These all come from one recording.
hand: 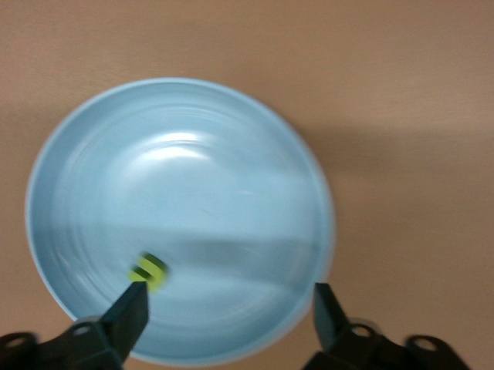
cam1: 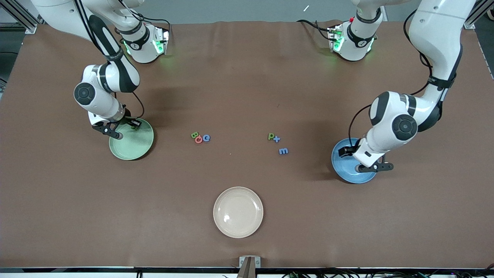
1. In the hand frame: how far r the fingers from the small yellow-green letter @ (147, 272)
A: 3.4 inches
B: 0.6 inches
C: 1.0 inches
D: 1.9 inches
A
